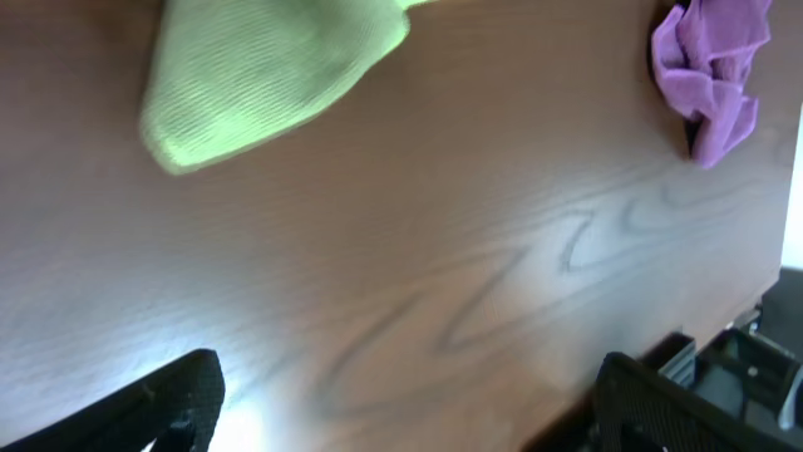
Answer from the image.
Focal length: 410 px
The purple cloth at (x=709, y=37): which way does the lime-green cloth at (x=260, y=60) have to move to get there, right or left? Return JSON.

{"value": "right"}

Camera-relative depth: does the lime-green cloth at (x=260, y=60) move closer or farther to get to the purple cloth at (x=709, y=37)? Return JSON.

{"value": "farther"}

